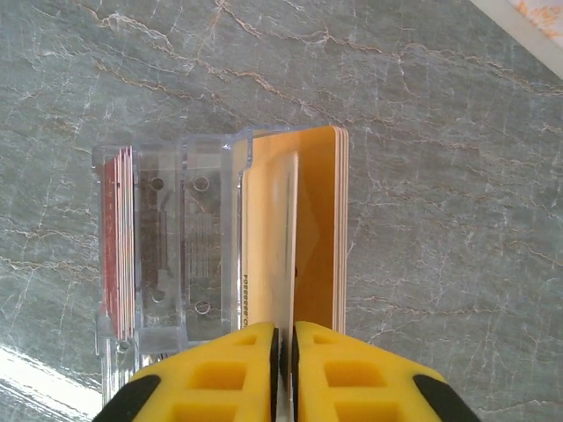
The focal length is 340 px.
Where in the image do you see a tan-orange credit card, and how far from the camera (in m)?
[315, 220], 0.112 m

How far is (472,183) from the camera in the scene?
0.814 ft

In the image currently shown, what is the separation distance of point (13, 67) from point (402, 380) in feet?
0.80

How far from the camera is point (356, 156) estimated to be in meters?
0.23

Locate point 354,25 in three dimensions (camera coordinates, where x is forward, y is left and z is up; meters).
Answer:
(0.226, -0.046, 0.121)

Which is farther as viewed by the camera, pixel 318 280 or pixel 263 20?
pixel 263 20

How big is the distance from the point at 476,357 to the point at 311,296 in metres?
0.21

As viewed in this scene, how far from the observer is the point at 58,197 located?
199mm

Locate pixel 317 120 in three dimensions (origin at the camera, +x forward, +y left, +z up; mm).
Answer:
(225, -21, 57)

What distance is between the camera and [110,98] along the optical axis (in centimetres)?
20.1

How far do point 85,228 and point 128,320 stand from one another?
0.250 ft

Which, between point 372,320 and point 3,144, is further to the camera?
point 372,320

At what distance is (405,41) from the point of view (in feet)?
0.77

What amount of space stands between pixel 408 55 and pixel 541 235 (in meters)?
0.17

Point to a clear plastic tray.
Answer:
[189, 229]

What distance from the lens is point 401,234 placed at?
23.9cm

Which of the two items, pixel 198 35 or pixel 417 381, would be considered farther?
pixel 198 35

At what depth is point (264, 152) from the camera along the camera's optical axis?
128 millimetres

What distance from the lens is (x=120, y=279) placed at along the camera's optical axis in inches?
6.09
